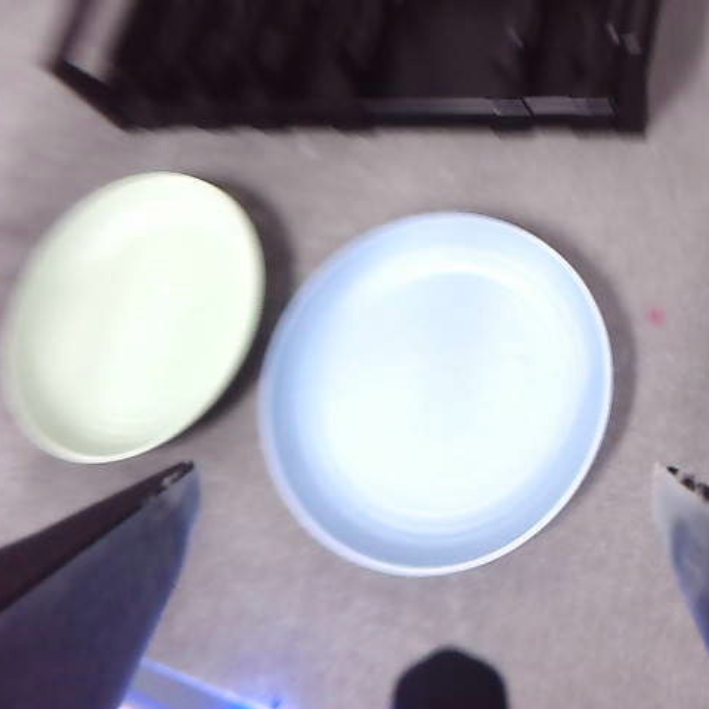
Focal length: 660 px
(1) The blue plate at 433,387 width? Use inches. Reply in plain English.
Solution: In reality, the blue plate at 433,387 is 8 in wide.
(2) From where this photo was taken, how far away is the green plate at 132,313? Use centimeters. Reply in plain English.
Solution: In camera coordinates, the green plate at 132,313 has a depth of 47 cm.
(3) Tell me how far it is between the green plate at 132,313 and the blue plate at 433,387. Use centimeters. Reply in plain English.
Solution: From the green plate at 132,313 to the blue plate at 433,387 it is 23 cm.
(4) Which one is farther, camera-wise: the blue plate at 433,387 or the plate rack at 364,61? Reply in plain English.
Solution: In this photo, of the blue plate at 433,387 and the plate rack at 364,61, the more distant one is the plate rack.
